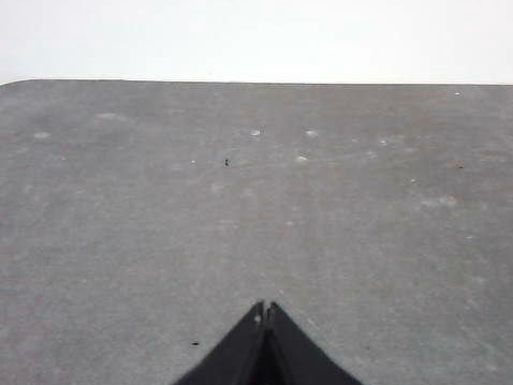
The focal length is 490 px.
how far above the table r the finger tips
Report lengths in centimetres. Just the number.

11.7

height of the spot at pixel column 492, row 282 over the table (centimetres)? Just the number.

0.0

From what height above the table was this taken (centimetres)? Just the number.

21.0

